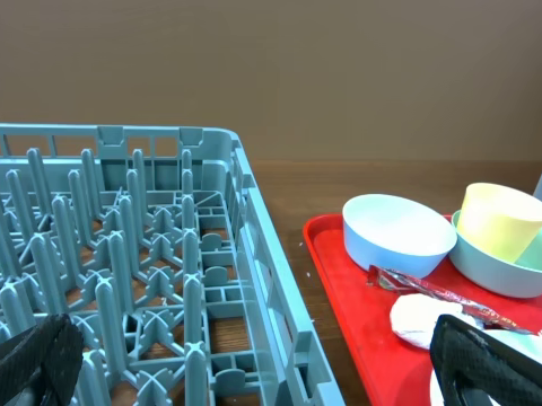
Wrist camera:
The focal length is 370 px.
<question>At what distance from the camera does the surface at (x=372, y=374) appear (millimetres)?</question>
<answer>285</answer>
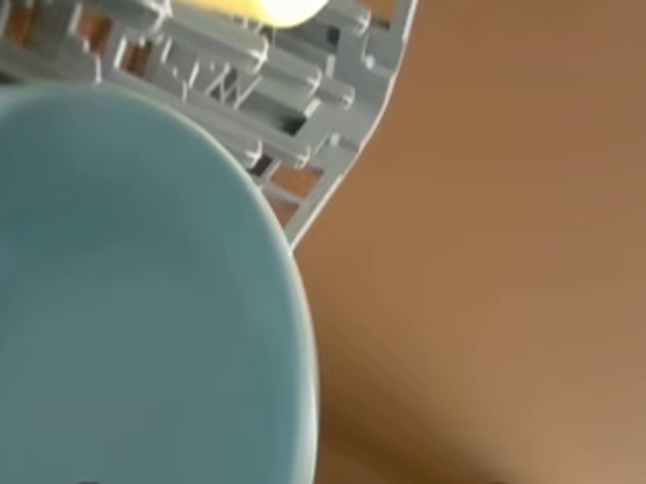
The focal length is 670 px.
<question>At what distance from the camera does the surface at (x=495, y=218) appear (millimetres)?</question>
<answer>668</answer>
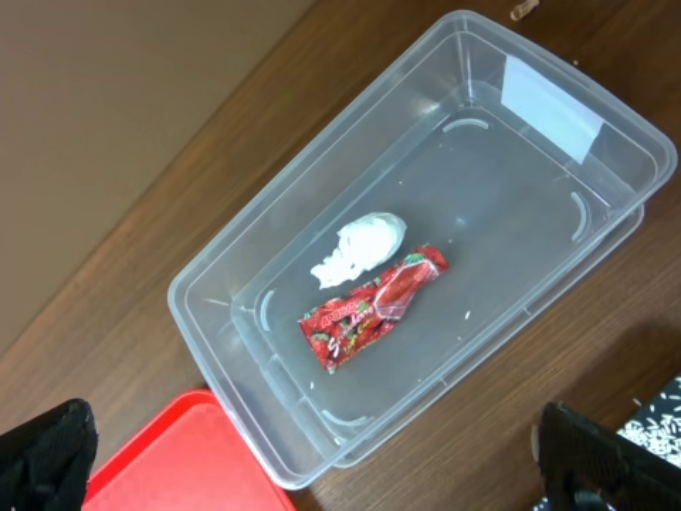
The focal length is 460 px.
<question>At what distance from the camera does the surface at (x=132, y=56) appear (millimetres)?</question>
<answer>404</answer>
